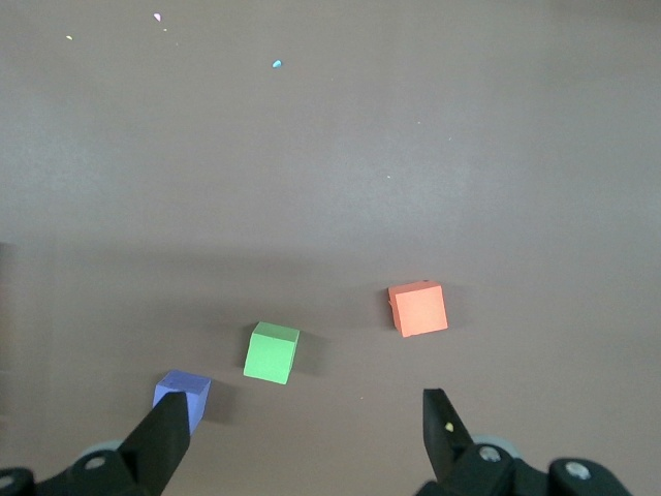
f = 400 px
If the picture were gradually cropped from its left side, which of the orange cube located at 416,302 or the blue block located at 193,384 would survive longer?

the orange cube

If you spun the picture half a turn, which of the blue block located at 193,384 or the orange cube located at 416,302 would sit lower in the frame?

the orange cube

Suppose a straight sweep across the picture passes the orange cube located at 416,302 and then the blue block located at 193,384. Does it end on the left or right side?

left

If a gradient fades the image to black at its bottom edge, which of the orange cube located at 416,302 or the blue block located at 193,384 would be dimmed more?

the blue block

